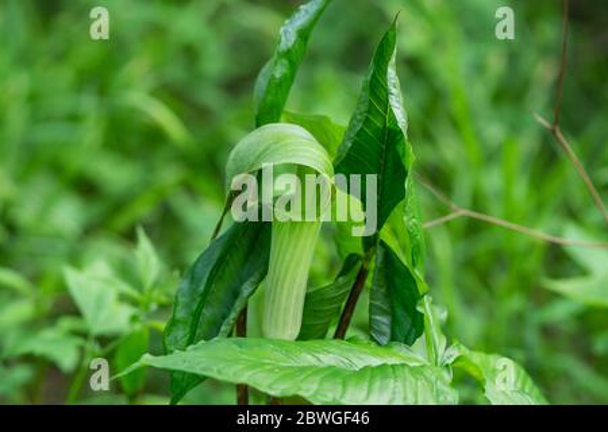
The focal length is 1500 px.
Q1. Looking at this photo, what's the depth of the pale green spathe tube seen at 285,231 (mm)?
A1. 647 mm

Q2. What distance is the broad green leaf seen at 316,370 from the camera at (mm)?
A2. 592 mm

Q3. In this picture, how far from the camera is pixel 211,320 (mm)?
A3. 660 mm

Q4. Tell me the distance between the camera and pixel 289,274. Use mm.
A4. 652 mm

Q5. distance from the pale green spathe tube seen at 285,231 to the broad green leaf seen at 316,370 (mm)?
A5. 78 mm

Q6. Tell me how far into the scene pixel 281,155 sits, measured from the camera. Use mm.
A6. 610 mm

Q7. Checking: how far is pixel 281,155 from pixel 289,274 (mm)?
A7. 65 mm

